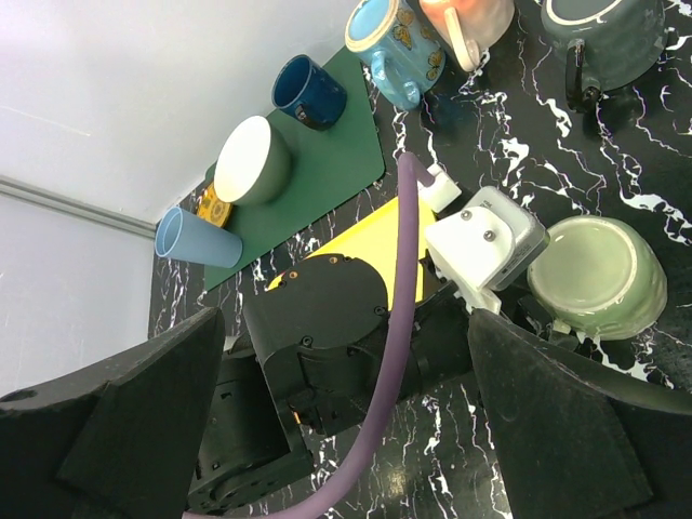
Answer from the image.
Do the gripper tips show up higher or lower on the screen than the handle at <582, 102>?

Lower.

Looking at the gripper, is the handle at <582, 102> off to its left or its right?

Right.

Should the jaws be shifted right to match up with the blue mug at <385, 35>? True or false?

True.

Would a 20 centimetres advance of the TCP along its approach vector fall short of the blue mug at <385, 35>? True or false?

True.

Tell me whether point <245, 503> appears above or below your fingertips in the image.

Below.

